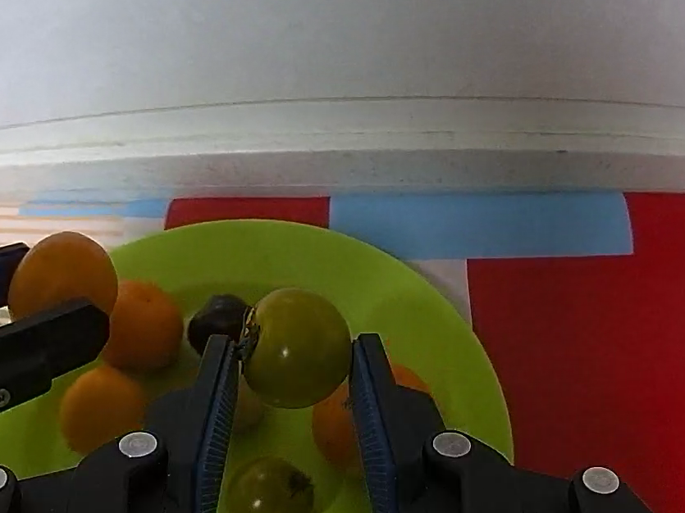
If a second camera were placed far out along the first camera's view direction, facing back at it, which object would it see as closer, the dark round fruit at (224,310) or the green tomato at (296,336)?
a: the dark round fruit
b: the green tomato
a
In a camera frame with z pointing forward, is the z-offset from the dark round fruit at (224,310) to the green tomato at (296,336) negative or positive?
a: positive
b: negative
b
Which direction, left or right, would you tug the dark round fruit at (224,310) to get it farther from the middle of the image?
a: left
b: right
a
